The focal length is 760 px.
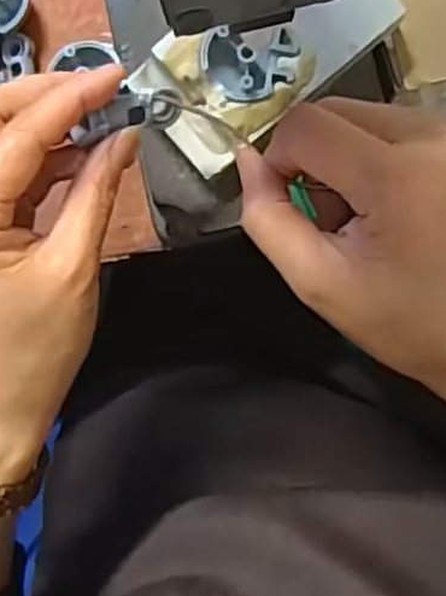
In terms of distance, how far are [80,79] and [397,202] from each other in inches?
4.52

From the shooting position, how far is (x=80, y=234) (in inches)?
10.36

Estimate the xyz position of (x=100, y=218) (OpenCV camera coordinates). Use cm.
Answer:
(-4.4, -2.8, 26.7)

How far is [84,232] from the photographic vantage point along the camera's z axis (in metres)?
0.26

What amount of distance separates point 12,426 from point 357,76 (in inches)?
8.10

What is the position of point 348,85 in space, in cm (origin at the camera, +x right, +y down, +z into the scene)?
(5.6, -9.5, 33.5)

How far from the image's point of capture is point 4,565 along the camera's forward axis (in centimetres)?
32.2

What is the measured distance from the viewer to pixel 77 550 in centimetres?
41.5

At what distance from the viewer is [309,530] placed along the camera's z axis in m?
0.27

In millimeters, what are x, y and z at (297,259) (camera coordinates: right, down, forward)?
(24, -14, 259)

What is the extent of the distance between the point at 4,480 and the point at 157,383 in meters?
0.21

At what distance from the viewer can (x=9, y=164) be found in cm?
24.4

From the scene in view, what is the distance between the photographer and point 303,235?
0.850 feet

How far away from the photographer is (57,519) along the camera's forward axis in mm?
445

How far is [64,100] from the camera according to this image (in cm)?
25.0
